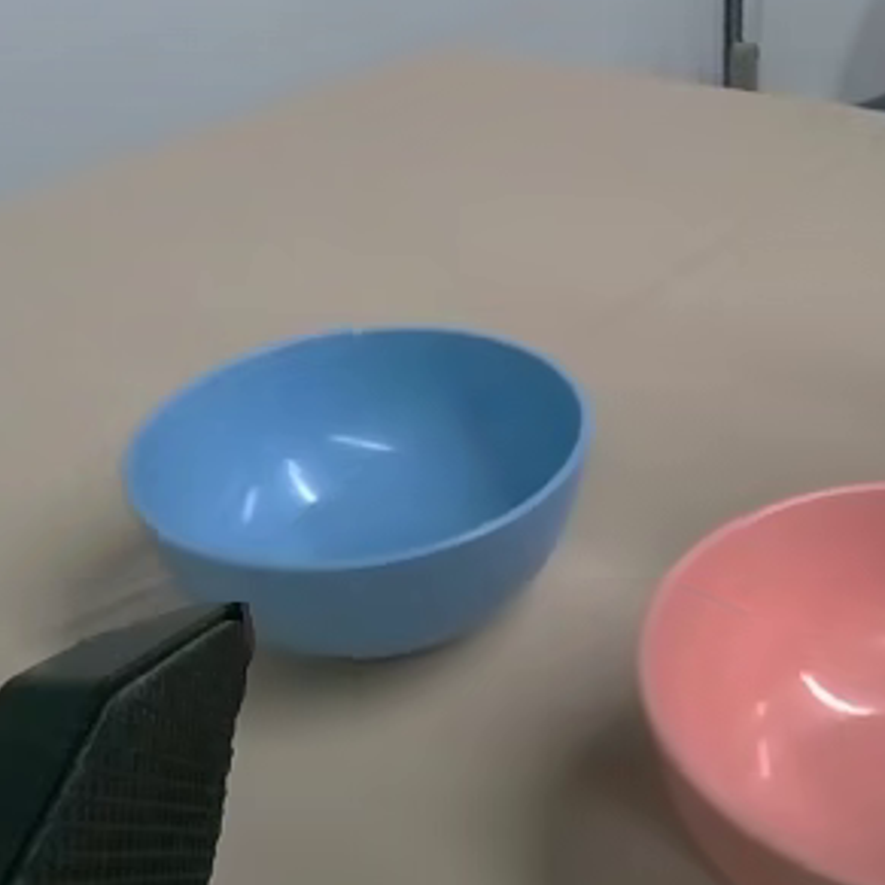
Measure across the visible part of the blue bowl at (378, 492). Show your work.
Physical size ≈ 12.5 cm
Edges: (129, 492), (573, 492)
Apparent size = 573 − 129 = 444 px
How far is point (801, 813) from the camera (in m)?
0.271
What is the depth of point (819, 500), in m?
0.310
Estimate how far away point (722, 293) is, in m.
0.541
